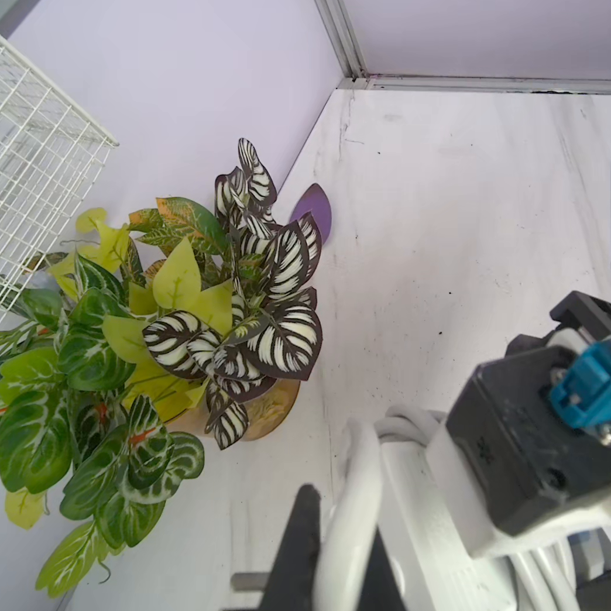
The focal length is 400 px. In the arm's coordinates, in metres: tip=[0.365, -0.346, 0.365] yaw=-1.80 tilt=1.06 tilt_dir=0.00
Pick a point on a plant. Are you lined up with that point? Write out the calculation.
Plant: pixel (129, 346)
Spot straight below the gripper: (336, 507)
Error right in the picture ≈ -0.187 m
Error up in the picture ≈ 0.102 m
Picture right, in the arm's axes = (cos(yaw), sin(yaw)) = (cos(-1.80), sin(-1.80)) = (-0.227, -0.974)
Picture up, in the arm's axes = (-sin(yaw), cos(yaw)) = (0.974, -0.227)
Move = error right × picture right + error up × picture up = -0.187 × (-0.227, -0.974) + 0.102 × (0.974, -0.227) = (0.142, 0.159) m
New position = tip + move = (0.365, -0.346) + (0.142, 0.159) = (0.507, -0.187) m
Distance to move = √(0.142² + 0.159²) = 0.213 m
Lined up (within 0.02 m)? 0.213 ≥ 0.02, so no
